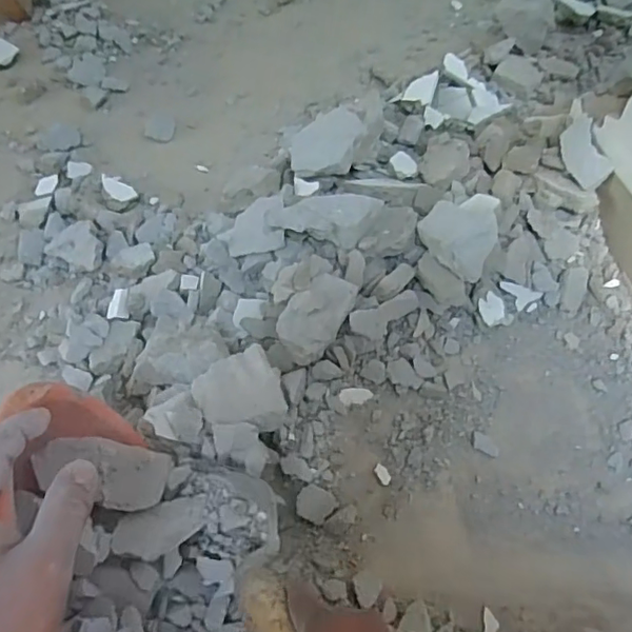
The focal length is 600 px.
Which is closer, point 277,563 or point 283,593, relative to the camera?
point 283,593

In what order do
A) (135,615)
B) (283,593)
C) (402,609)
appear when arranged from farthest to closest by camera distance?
(402,609), (135,615), (283,593)

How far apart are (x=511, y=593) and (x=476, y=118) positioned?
0.52 m

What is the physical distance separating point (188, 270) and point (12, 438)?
1.250 feet

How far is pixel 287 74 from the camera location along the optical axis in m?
0.89

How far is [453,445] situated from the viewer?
1.865 ft

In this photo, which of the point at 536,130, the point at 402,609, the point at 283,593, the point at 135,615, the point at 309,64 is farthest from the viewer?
the point at 309,64

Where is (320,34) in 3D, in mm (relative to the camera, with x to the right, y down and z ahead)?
(7, -437, 926)

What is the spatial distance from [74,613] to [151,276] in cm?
35.4

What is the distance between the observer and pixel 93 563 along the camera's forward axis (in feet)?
1.44

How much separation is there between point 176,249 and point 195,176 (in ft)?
0.47

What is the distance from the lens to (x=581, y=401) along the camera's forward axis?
0.58 meters

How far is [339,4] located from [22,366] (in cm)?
73.4

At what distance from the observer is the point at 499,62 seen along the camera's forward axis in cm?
81.7

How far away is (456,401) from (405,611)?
0.652 feet

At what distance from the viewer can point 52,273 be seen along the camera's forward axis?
2.315 feet

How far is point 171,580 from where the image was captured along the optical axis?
0.47 m

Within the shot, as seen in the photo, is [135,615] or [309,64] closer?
[135,615]

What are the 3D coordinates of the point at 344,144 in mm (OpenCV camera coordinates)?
(33, -193, 676)

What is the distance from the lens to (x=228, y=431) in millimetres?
513

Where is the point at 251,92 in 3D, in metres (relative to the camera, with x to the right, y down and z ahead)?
(-0.094, -0.325, 0.869)

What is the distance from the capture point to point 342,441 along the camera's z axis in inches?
22.68
